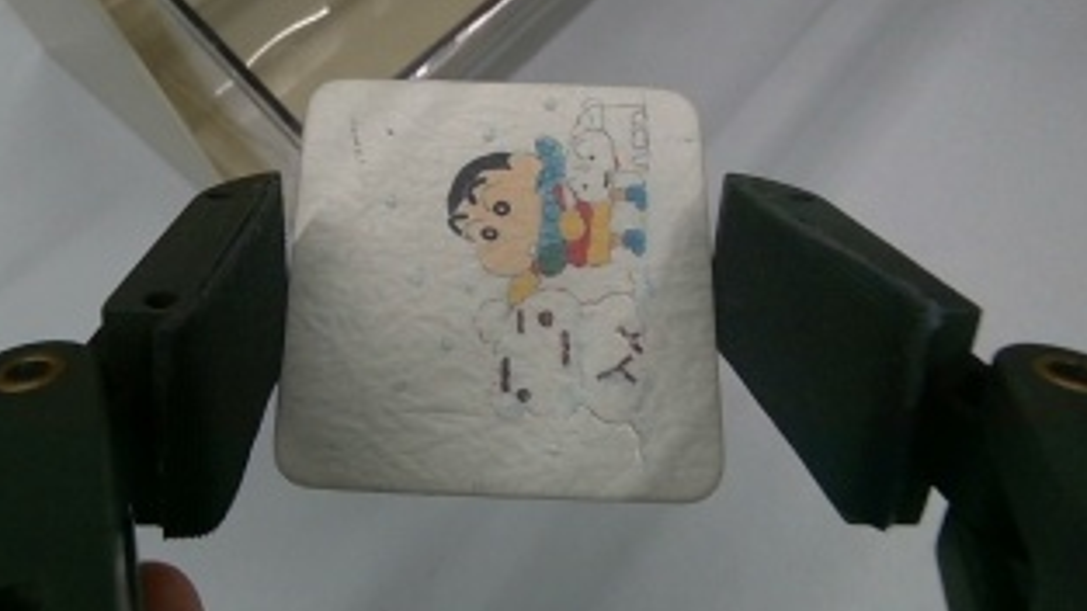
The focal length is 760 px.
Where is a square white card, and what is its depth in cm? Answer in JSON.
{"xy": [501, 355], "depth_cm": 8.8}
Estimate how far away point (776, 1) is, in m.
0.256
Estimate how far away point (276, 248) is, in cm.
8.9
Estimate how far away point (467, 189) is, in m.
0.094
